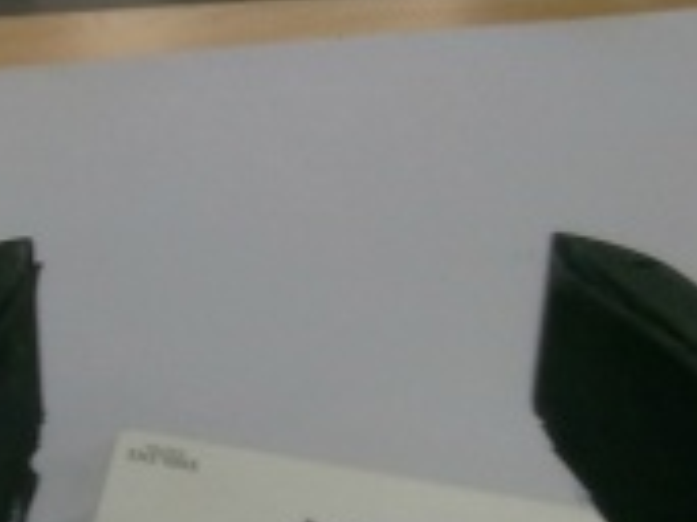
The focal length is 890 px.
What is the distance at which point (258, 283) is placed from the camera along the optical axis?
0.28 meters

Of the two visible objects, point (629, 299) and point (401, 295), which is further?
point (401, 295)

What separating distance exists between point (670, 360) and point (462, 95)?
0.34 metres

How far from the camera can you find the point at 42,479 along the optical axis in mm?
199

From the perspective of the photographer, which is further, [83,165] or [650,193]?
[650,193]

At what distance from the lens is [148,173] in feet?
1.02

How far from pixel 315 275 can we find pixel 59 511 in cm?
11.9

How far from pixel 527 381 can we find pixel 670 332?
0.18m

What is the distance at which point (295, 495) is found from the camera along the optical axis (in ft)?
0.61

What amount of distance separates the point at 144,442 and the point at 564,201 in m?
0.22

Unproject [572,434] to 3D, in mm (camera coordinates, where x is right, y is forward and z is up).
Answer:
(24, 102, -19)

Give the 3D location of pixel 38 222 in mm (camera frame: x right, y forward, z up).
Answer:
(-100, 274, 12)

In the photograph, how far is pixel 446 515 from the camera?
0.626 feet

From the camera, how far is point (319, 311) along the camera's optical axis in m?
0.27

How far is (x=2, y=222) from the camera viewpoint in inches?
10.63

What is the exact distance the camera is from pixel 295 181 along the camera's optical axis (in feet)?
1.07

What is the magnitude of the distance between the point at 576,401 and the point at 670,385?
17mm

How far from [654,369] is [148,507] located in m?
0.12

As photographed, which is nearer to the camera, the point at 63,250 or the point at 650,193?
the point at 63,250

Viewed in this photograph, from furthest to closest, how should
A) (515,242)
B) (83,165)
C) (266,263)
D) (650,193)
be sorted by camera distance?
(650,193) → (515,242) → (83,165) → (266,263)

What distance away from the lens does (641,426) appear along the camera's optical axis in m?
0.09

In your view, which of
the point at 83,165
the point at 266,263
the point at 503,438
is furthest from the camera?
the point at 83,165

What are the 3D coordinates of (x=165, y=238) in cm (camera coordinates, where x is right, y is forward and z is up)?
(-6.0, 28.3, 0.7)
